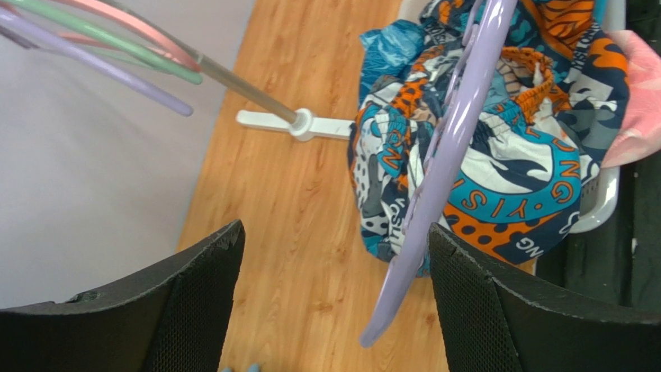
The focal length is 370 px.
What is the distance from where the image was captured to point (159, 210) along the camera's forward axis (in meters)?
0.791

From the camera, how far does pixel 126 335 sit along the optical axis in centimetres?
6.7

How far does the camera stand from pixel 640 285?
14.58 inches

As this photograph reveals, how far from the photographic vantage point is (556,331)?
2.43 inches

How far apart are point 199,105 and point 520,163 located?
29.00 inches

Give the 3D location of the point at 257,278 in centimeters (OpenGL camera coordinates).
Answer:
(-13.1, -16.7, -66.4)

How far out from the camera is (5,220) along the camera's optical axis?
0.587 meters

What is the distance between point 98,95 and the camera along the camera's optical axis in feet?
2.255

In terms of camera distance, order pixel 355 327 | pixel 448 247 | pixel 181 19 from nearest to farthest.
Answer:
pixel 448 247 < pixel 355 327 < pixel 181 19

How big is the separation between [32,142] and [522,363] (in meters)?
0.767

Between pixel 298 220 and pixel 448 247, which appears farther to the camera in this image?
pixel 298 220

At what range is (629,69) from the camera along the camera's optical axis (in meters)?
0.333

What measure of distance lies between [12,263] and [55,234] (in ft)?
0.231

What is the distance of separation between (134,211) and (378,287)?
52.8cm

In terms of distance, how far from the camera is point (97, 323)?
60mm

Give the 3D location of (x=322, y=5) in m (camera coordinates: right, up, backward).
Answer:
(-0.018, 0.399, -0.807)

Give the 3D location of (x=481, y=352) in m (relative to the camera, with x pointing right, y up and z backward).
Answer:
(0.039, -0.043, -0.093)

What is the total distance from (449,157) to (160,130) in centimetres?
76.2

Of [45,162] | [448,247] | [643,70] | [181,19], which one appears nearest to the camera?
[448,247]

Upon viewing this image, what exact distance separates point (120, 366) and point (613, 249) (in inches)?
18.91

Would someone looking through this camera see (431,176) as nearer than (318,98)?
Yes

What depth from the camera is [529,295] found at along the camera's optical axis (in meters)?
0.078

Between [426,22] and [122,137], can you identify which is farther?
[122,137]
